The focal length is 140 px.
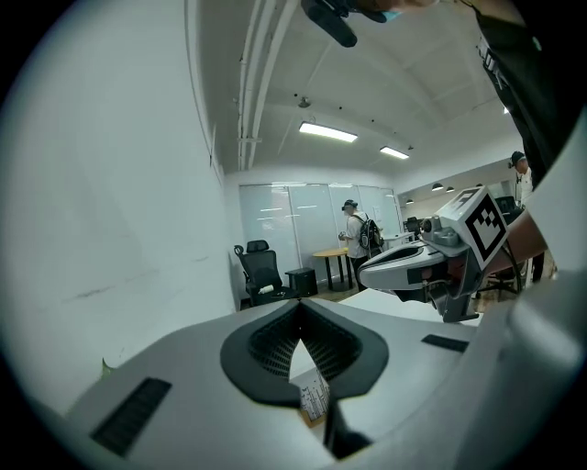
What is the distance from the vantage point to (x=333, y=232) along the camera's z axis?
3.281 meters

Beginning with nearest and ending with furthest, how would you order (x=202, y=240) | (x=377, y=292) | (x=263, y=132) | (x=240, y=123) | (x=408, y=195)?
(x=377, y=292) < (x=202, y=240) < (x=240, y=123) < (x=263, y=132) < (x=408, y=195)

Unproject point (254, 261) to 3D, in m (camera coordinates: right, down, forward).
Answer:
(-0.587, 0.398, 1.938)

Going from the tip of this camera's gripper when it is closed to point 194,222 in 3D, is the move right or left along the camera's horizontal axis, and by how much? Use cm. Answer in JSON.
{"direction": "left", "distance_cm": 65.2}

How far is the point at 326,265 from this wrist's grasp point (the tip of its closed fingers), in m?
2.682

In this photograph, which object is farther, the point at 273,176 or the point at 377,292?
the point at 273,176

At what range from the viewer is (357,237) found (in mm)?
1918

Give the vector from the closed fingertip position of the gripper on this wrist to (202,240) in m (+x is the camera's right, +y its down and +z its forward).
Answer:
(-0.675, -0.001, 0.777)

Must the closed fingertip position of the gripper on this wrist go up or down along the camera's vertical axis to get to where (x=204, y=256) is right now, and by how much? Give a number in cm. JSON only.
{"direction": "down", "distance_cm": 11.3}

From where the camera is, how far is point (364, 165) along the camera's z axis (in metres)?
3.922

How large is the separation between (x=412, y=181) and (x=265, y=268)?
18.044ft

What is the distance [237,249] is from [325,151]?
3260 millimetres

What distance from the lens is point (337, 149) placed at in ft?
11.476

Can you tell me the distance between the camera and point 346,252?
2.353 m

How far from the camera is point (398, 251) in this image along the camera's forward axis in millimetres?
152

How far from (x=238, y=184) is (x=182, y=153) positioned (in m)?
2.124

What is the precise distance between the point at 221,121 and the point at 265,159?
1176 millimetres

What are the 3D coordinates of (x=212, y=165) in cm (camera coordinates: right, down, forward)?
(-94.3, -77.5, 135.1)

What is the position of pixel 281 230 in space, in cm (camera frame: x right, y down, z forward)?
(-29.1, -5.8, 284.4)

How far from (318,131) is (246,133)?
1.190 metres

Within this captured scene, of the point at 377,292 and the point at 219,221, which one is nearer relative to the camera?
the point at 377,292

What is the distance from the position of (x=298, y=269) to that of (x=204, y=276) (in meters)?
2.132

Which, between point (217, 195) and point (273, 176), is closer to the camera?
point (217, 195)

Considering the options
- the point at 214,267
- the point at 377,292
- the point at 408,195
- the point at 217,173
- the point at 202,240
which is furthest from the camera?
the point at 408,195

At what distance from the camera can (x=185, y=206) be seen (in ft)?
2.125

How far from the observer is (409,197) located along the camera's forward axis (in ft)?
15.153

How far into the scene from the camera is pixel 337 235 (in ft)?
10.895
